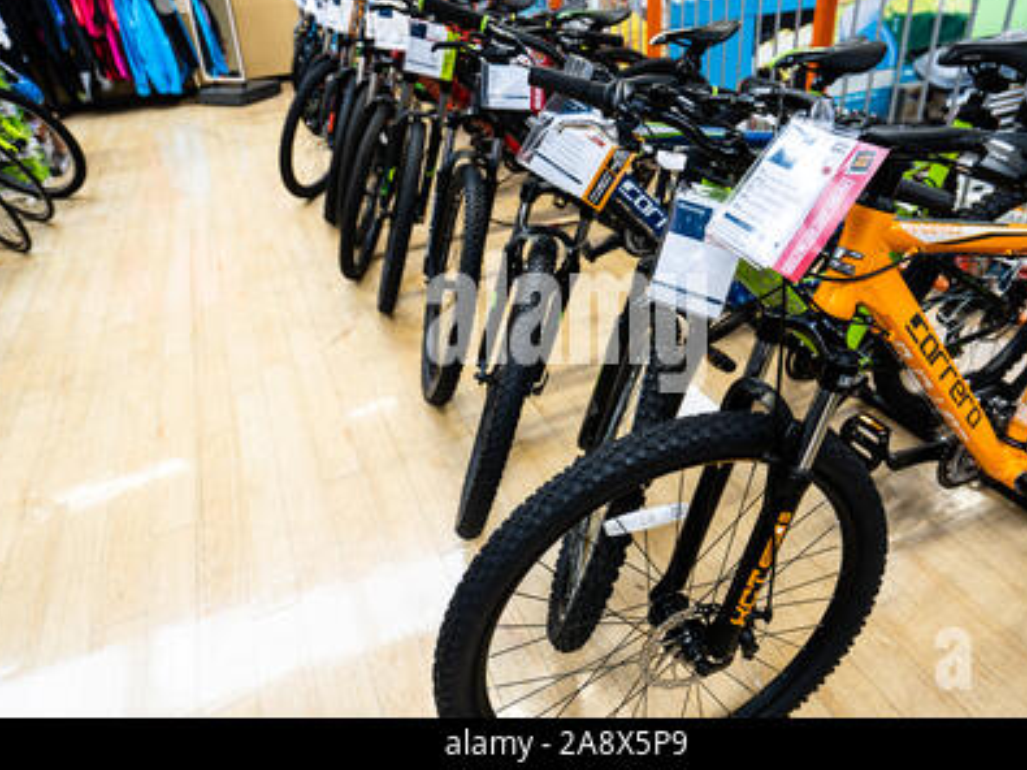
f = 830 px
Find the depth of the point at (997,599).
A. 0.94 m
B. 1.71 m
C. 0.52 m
B
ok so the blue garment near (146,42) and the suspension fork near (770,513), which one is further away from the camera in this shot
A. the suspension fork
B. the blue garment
B
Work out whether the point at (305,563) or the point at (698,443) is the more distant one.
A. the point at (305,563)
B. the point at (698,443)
A
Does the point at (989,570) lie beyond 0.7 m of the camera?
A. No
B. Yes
B
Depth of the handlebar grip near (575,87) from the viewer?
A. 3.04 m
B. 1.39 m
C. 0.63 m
B
